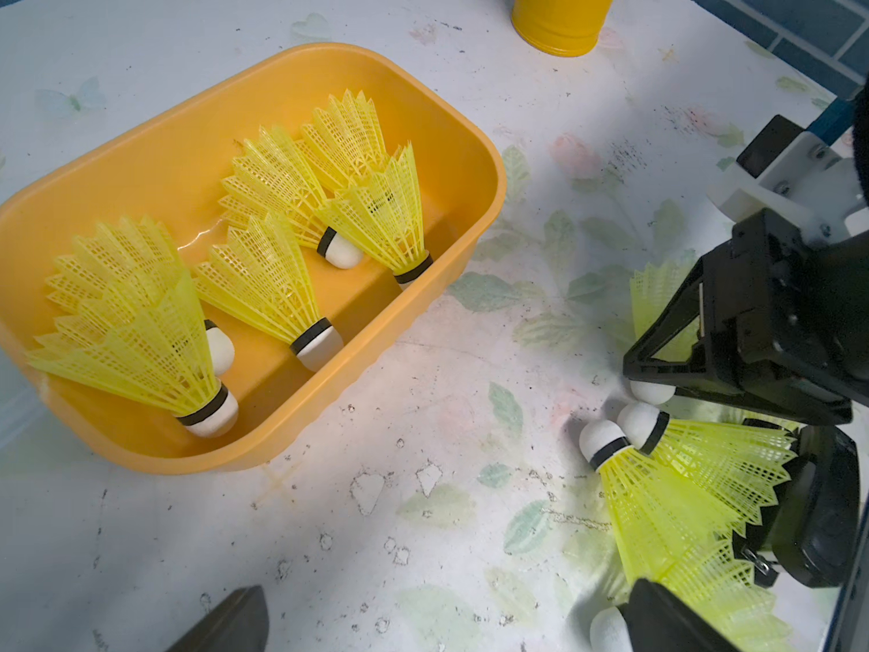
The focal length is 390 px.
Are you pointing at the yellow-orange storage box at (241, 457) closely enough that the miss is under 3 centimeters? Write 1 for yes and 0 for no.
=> 0
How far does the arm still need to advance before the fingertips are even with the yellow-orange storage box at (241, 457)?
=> 0.064 meters.
